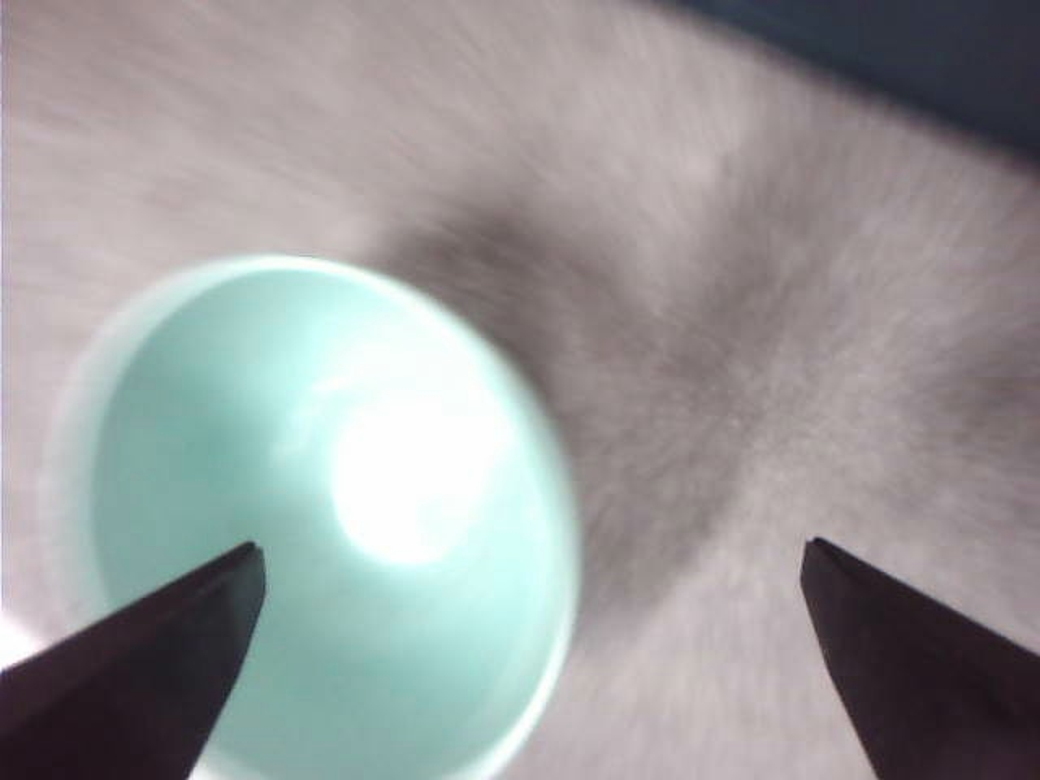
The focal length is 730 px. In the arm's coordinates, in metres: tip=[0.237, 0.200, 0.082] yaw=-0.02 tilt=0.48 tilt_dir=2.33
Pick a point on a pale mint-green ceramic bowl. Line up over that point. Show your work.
Pale mint-green ceramic bowl: at (294, 405)
Spot straight below the gripper: (579, 533)
Error right in the picture ~ -0.082 m
Error up in the picture ~ 0.022 m
Picture right, in the arm's axes = (cos(yaw), sin(yaw)) = (cos(-0.02), sin(-0.02)) = (1.000, -0.020)
Picture up, in the arm's axes = (-sin(yaw), cos(yaw)) = (0.020, 1.000)
Move = error right * picture right + error up * picture up = -0.082 * (1.000, -0.020) + 0.022 * (0.020, 1.000) = (-0.082, 0.024) m
New position = tip + move = (0.237, 0.200) + (-0.082, 0.024) = (0.155, 0.224) m
Distance to move = sqrt((-0.082)**2 + 0.024**2) = 0.085 m
Lined up already (within 0.02 m)? 0.085 >= 0.02, so no
